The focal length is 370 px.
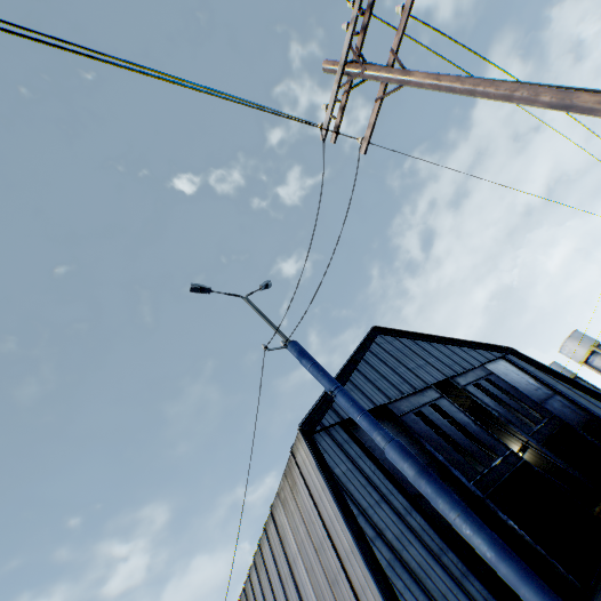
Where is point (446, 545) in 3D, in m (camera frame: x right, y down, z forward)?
(5.47, 9.18, 13.21)

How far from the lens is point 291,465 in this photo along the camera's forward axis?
16.8 metres

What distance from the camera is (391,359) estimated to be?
79.7 ft

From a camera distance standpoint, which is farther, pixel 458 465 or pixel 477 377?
pixel 477 377

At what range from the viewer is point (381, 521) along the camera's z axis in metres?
13.5

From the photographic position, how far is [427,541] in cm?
1321

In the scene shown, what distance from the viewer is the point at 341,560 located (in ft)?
42.4

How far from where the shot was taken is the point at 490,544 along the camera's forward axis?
13.6 ft

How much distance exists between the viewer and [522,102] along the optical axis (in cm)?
427

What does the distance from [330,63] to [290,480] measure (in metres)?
16.2

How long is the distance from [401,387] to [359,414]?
1709 centimetres

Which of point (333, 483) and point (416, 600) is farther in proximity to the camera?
point (333, 483)

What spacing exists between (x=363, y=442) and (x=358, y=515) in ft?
14.2

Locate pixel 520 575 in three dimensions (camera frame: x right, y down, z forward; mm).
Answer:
(2469, 3082, 3909)

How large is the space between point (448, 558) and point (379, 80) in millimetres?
15178

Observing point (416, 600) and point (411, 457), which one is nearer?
point (411, 457)

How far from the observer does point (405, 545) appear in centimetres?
1285

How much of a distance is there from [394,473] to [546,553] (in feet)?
20.9

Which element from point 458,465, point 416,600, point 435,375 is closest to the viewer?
point 416,600

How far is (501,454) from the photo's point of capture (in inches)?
719

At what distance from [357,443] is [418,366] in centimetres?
987

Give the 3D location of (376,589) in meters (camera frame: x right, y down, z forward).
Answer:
(2.37, 8.93, 11.01)

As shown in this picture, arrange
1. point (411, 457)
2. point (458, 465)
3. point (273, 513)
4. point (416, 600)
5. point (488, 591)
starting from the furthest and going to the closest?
point (273, 513) → point (458, 465) → point (488, 591) → point (416, 600) → point (411, 457)
